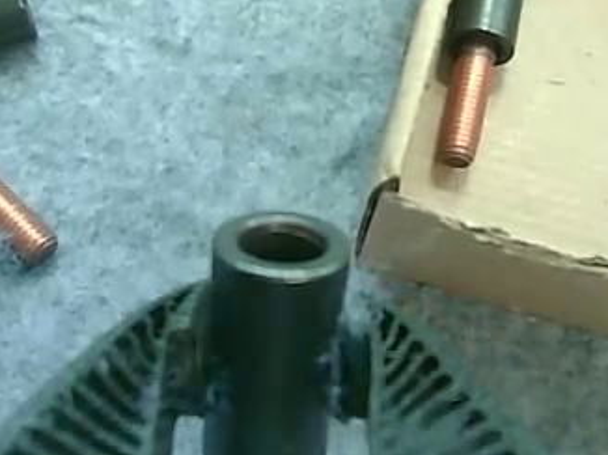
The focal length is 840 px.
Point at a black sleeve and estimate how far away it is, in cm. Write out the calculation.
Pixel: (280, 392)
Opposite edges: (207, 343), (331, 360)
Apparent span = sqrt((331 - 207)**2 + (360 - 343)**2) = 125 px
True span ~ 1.7 cm
Distance from the camera = focal length * true span / apparent span = 840 * 1.7 / 125 = 11.4 cm
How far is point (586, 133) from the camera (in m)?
0.218
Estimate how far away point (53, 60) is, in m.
0.218
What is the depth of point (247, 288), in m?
0.111
